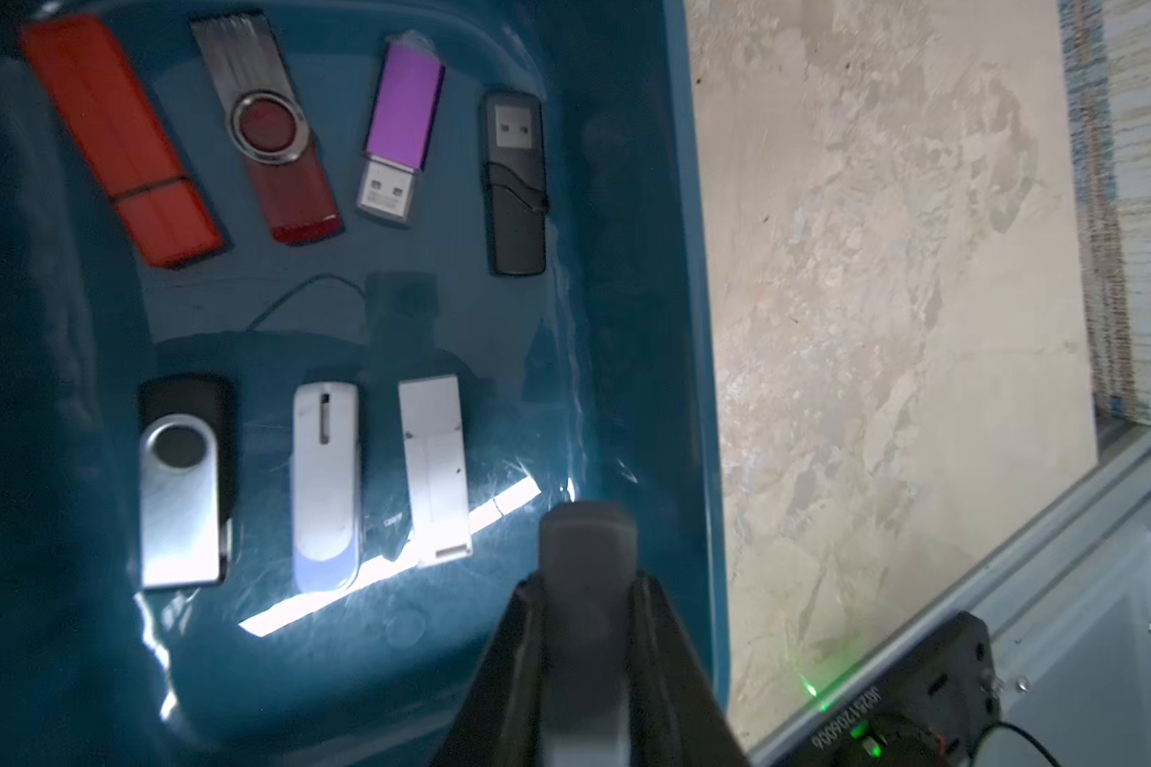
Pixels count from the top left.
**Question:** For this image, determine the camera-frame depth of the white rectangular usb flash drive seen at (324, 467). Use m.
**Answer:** About 0.133 m.

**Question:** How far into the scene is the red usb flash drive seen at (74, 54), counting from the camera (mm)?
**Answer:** About 109 mm.

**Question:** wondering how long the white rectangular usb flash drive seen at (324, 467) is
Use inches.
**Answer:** About 2.2 in.

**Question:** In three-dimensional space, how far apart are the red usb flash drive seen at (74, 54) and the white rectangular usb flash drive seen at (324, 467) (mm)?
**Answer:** About 110 mm.

